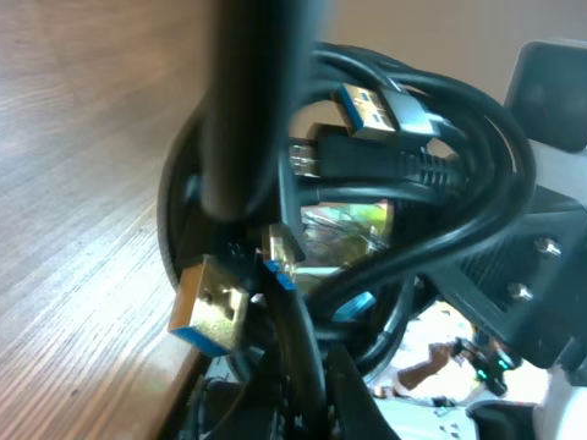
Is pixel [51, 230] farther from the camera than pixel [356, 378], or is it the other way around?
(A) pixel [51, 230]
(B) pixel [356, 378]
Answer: (A) pixel [51, 230]
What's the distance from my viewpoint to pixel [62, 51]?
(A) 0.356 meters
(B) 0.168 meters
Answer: (A) 0.356 meters
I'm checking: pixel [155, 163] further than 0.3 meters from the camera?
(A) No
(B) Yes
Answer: (B) Yes
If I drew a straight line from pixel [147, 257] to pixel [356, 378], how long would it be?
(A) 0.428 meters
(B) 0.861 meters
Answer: (A) 0.428 meters
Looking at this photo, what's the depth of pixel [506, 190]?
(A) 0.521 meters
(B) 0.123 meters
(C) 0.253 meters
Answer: (B) 0.123 meters
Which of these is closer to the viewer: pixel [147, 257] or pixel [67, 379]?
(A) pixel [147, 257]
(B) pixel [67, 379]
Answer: (B) pixel [67, 379]
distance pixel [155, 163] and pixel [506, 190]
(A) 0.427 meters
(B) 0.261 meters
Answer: (A) 0.427 meters
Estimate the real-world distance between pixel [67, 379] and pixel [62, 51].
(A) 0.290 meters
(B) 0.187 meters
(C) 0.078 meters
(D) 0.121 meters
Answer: (A) 0.290 meters
